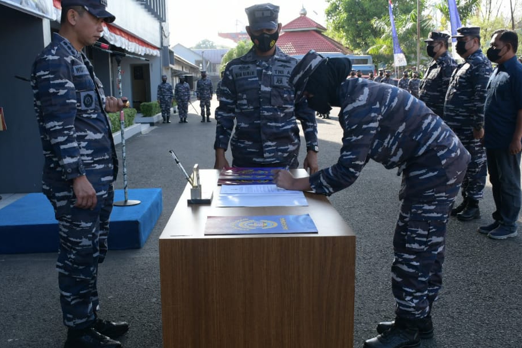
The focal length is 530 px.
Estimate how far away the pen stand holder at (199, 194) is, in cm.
256.4
